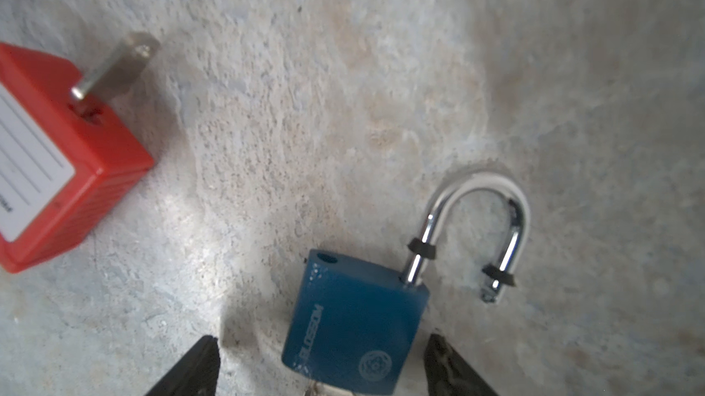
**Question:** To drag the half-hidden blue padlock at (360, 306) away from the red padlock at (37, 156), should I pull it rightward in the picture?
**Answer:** Yes.

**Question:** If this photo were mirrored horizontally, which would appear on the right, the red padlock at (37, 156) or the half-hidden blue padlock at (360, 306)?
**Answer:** The red padlock.

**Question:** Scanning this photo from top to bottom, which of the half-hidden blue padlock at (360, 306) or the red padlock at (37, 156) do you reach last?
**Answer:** The half-hidden blue padlock.

